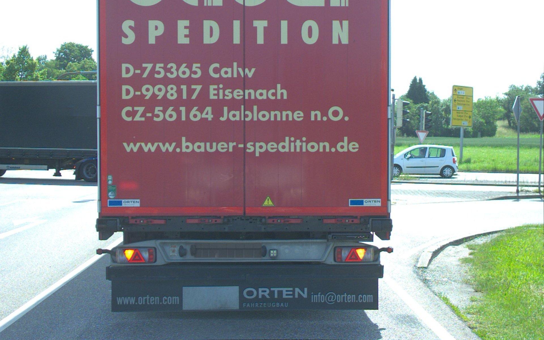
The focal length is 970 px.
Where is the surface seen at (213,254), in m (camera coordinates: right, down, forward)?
(-0.50, 0.77, 8.57)

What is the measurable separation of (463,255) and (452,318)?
5.70 metres

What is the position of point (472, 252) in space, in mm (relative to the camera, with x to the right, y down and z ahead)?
(3048, 1285, 14629)

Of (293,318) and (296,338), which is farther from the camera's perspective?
(293,318)

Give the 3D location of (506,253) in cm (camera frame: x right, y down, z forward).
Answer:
(357, 130, 1465)

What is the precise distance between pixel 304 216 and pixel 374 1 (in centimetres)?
192

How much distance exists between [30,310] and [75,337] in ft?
4.18

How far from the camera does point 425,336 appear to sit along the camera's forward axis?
26.5 feet

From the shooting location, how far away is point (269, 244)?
10.6 m

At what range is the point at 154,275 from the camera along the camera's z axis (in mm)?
8463

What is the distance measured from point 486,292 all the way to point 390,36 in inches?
154

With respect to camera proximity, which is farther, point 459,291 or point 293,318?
point 459,291

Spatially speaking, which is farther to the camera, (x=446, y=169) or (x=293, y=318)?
(x=446, y=169)

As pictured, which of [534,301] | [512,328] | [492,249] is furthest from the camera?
[492,249]

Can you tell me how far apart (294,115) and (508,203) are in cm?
2026

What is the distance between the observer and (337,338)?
7.92 metres

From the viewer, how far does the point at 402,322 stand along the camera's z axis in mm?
8689

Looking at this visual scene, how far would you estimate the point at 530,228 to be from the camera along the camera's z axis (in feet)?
62.8

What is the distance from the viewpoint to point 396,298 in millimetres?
10022

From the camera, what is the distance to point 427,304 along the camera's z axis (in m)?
9.70

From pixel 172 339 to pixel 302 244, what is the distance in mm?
2970

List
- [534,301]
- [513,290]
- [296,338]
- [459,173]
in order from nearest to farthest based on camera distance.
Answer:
[296,338], [534,301], [513,290], [459,173]

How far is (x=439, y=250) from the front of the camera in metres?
13.9
